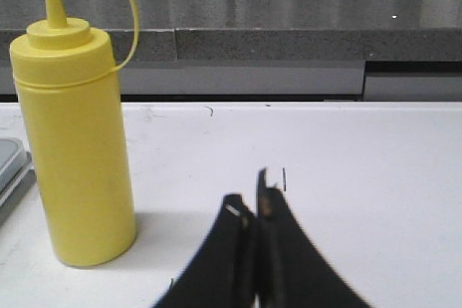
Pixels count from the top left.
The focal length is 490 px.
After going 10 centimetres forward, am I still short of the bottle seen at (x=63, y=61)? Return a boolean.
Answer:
true
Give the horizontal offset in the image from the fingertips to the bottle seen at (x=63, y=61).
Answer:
left 11.4 centimetres
